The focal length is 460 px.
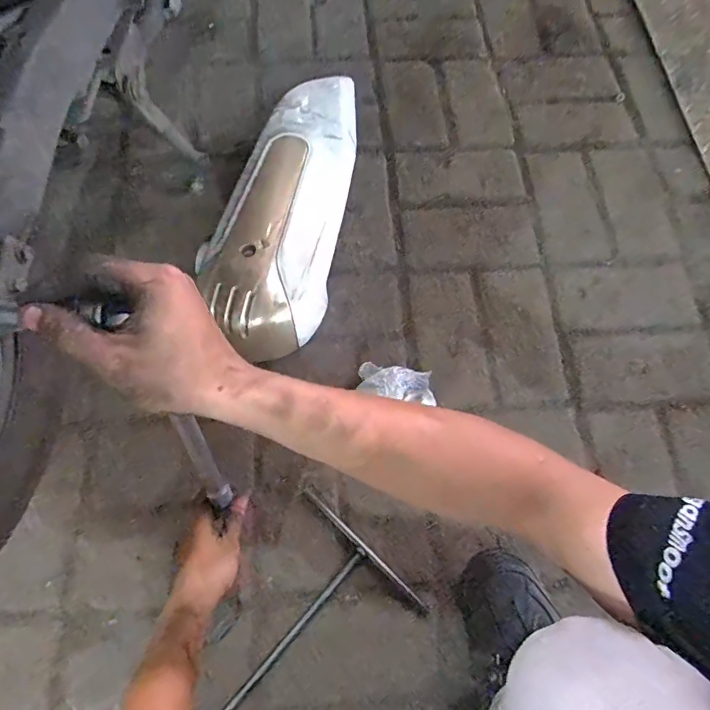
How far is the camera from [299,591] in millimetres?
531

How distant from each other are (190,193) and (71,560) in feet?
1.736

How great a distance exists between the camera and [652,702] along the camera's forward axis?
0.178 metres

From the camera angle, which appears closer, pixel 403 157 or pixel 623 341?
pixel 623 341

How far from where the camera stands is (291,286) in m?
0.589

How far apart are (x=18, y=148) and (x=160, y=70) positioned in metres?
0.501

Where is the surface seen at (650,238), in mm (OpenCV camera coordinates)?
(453, -179, 697)

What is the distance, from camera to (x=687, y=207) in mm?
715

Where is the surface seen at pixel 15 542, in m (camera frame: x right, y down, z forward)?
(-0.393, 0.217, 0.526)

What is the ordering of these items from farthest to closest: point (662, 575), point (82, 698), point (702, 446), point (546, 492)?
point (702, 446) → point (82, 698) → point (546, 492) → point (662, 575)

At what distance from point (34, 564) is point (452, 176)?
768 mm

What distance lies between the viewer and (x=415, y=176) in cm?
72.6

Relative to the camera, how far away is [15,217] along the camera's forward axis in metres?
0.343

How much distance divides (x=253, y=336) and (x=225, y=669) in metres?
0.379

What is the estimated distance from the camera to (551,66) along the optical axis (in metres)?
0.902

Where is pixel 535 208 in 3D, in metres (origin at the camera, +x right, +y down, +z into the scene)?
(0.274, -0.222, 0.692)

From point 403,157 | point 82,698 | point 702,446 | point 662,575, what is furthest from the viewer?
point 403,157

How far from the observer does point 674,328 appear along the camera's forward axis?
2.085 feet

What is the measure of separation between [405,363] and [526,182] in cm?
35.4

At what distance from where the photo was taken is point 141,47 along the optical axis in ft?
1.775

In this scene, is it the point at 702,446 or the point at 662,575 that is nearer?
the point at 662,575

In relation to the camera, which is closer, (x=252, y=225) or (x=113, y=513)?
(x=113, y=513)
